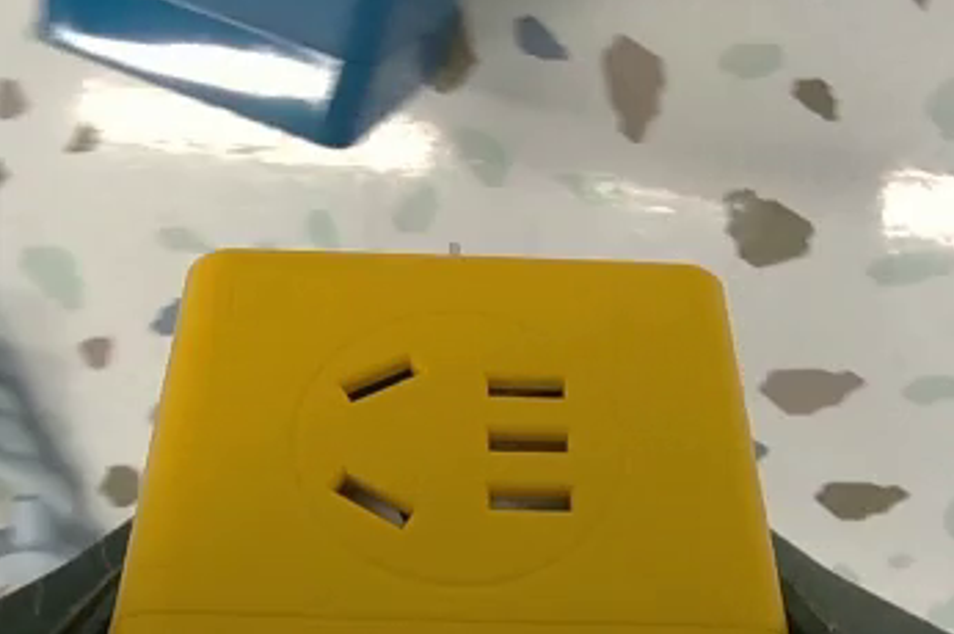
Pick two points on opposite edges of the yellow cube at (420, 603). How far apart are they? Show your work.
Actual size ≈ 5.8 cm
Edges: (116, 599), (781, 608)
Apparent size = √((781 − 116)² + (608 − 599)²) = 665 px
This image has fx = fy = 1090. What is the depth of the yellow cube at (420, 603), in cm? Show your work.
Depth = focal length × actual size ÷ apparent size = 1090 × 5.8 ÷ 665 = 9.5 cm
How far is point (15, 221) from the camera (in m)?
0.272
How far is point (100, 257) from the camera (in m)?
0.271
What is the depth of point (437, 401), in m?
0.105
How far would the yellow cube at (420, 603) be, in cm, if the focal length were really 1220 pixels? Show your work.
Depth = focal length × actual size ÷ apparent size = 1220 × 5.8 ÷ 665 = 10.6 cm
